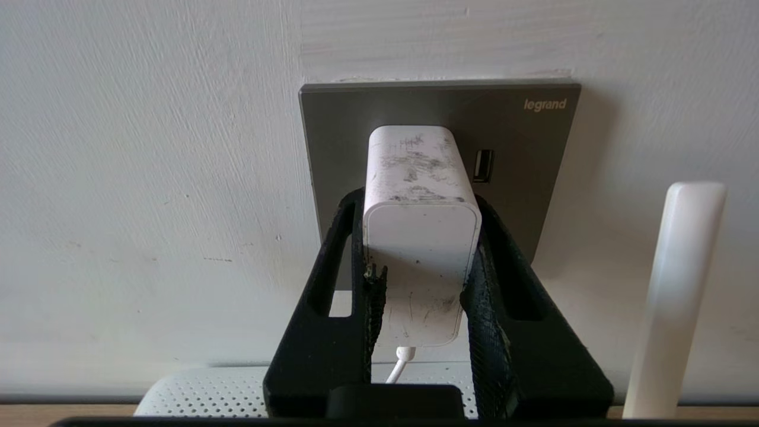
Input: With the camera turning rightward, would whatever is at the centre of the current view leave the shot later or earlier than the dark grey wall socket @ (507, 117)?
Output: Earlier
Input: If you scatter-plot the objects' pixel coordinates on matplotlib's default y-up axes without inverting them, which of the dark grey wall socket @ (507, 117) or the white adapter @ (423, 220) is plotted lower?
Output: The dark grey wall socket
